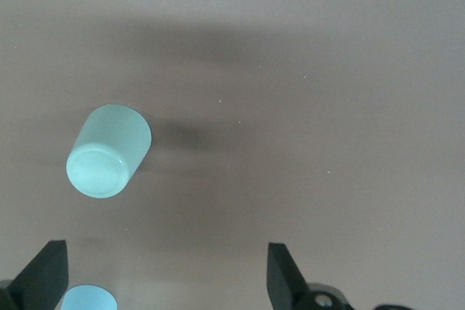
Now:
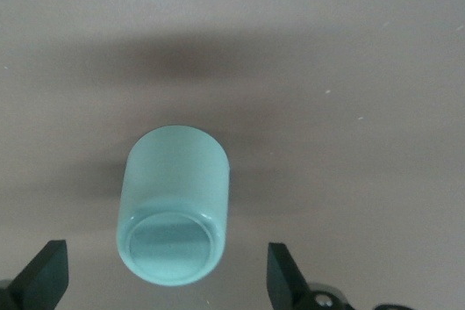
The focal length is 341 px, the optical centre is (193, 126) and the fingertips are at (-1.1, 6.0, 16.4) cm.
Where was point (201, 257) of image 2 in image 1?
[113, 183]
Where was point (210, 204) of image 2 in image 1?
[125, 156]
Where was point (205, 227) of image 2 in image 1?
[119, 167]
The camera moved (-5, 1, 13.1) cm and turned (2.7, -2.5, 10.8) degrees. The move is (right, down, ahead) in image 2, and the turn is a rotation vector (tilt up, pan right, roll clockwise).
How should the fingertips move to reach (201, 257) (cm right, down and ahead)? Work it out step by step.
Match in image 1: (113, 183)
Lens distortion: small
With the camera's turn undone = (113, 183) rotated by (-2.7, 2.5, -10.8) degrees = (141, 212)
Parallax in x = 141 - 201 = -60 px
Pixels from centre = 141 - 193 = -52 px
Depth = (focal length × move right - pixels from centre × move ahead) / parallax = (341 × (-5) - (-52) × 13.1) / (-60) = (-1705 - (-681.2)) / (-60) = -1023.8 / (-60) = 17.1 cm
Right of the camera = (x - centre x) × depth / focal length = (201 - 193) × 17.1 / 341 = 0.4 cm
Down from the camera = (y - centre y) × depth / focal length = (257 - 126) × 17.1 / 341 = 6.6 cm
Offset = (right, down, depth) - fingertips = (0.4, 6.6, 17.1) - (-1.1, 6.0, 16.4) = (1.5, 0.6, 0.7) cm
Would closing now pinch that exact spot? maybe
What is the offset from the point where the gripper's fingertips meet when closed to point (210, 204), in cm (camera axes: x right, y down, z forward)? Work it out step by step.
Match in image 1: (125, 156)
Lens distortion: small
With the camera's turn undone = (125, 156) rotated by (-2.7, 2.5, -10.8) degrees = (148, 183)
Parallax in x = 148 - 210 = -62 px
Pixels from centre = 148 - 193 = -45 px
Depth = (focal length × move right - pixels from centre × move ahead) / parallax = (341 × (-5) - (-45) × 13.1) / (-62) = (-1705 - (-589.5)) / (-62) = -1115.5 / (-62) = 18.0 cm
Right of the camera = (x - centre x) × depth / focal length = (210 - 193) × 18.0 / 341 = 0.9 cm
Down from the camera = (y - centre y) × depth / focal length = (204 - 126) × 18.0 / 341 = 4.1 cm
Offset = (right, down, depth) - fingertips = (0.9, 4.1, 18.0) - (-1.1, 6.0, 16.4) = (2.0, -1.9, 1.6) cm
Would closing now pinch that exact spot? no
